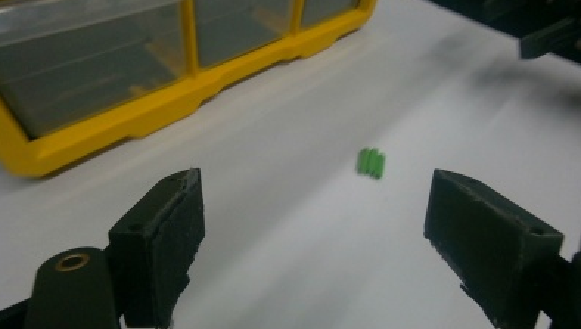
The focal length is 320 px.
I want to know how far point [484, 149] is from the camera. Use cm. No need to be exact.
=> 30
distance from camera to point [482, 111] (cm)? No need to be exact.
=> 34
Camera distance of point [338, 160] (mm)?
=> 262
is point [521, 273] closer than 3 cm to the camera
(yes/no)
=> no
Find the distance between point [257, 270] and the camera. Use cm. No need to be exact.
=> 19
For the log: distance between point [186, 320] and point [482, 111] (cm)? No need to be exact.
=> 34
